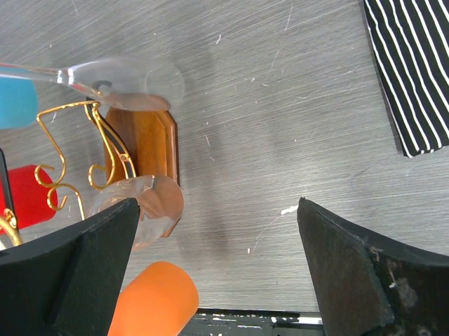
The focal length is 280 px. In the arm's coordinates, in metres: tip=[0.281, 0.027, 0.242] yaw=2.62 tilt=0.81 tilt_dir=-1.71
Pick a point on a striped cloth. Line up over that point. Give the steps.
Striped cloth: at (409, 29)
Where the gripper would land: (283, 162)
Gap right in the picture ≈ 0.126 m
Gap up in the picture ≈ 0.144 m
Picture right, in the arm's axes = (cos(yaw), sin(yaw)) = (cos(2.62), sin(2.62)) = (-0.867, 0.498)
Picture up, in the arm's axes = (-sin(yaw), cos(yaw)) = (-0.498, -0.867)
Move = gap right · picture right + gap up · picture up = 0.126 · (-0.867, 0.498) + 0.144 · (-0.498, -0.867) = (-0.181, -0.062) m
New position = tip + move = (0.281, 0.027) + (-0.181, -0.062) = (0.100, -0.035) m
Length of the move = √((-0.181)² + (-0.062)²) = 0.191 m
Lined up already (within 0.02 m)? 0.191 ≥ 0.02, so no
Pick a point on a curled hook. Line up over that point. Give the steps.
Curled hook: at (52, 206)
Where the gripper would land: (283, 162)
Gap right in the picture ≈ -0.276 m
Gap up in the picture ≈ -0.056 m
Picture right, in the arm's axes = (cos(yaw), sin(yaw)) = (cos(2.62), sin(2.62)) = (-0.867, 0.498)
Picture up, in the arm's axes = (-sin(yaw), cos(yaw)) = (-0.498, -0.867)
Move = gap right · picture right + gap up · picture up = -0.276 · (-0.867, 0.498) + (-0.056) · (-0.498, -0.867) = (0.267, -0.089) m
New position = tip + move = (0.281, 0.027) + (0.267, -0.089) = (0.548, -0.062) m
Length of the move = √(0.267² + (-0.089)²) = 0.281 m
Lined up already (within 0.02 m)? 0.281 ≥ 0.02, so no
